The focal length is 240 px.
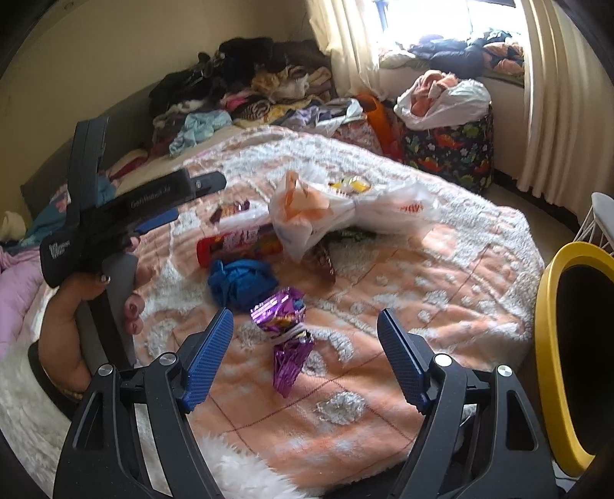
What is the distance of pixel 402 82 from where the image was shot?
1.187m

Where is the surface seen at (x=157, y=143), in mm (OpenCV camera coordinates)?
(-970, -707, 1199)

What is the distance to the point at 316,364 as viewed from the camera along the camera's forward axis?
0.506 feet

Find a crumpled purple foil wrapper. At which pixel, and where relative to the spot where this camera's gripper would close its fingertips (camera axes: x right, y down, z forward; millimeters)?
[290, 361], offset (-11, 30, 4)

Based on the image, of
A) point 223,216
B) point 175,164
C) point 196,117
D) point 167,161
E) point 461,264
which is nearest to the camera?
point 461,264

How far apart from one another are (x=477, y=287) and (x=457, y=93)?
38.47 inches

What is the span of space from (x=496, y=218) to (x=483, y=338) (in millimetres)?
170

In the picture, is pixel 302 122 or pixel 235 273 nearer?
pixel 235 273

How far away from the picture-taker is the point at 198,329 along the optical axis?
0.193 m

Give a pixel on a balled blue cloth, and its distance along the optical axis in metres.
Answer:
[241,282], 0.198 metres

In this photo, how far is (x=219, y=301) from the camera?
0.684 feet

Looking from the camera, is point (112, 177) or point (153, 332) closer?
point (153, 332)

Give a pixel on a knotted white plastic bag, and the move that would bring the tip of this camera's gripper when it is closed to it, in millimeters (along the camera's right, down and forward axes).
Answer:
(326, 211), offset (17, -71, 74)

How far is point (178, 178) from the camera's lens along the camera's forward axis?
0.413 feet

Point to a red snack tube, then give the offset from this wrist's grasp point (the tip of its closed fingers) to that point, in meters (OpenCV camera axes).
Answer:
(238, 245), offset (-0.069, -0.042, 0.102)

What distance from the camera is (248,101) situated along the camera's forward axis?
4.485 feet

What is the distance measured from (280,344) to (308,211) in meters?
0.111

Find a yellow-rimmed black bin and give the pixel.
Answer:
[571, 352]

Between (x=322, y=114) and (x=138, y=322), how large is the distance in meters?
1.351

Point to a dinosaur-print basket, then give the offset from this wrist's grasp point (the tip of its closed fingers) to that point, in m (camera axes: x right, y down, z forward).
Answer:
(449, 150), offset (0.638, -0.490, 0.711)

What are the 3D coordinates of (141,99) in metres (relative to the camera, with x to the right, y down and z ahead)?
(-1.442, -1.325, 1.346)

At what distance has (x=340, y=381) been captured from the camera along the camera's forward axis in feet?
0.461

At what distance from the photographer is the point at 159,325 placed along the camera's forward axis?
0.676 ft
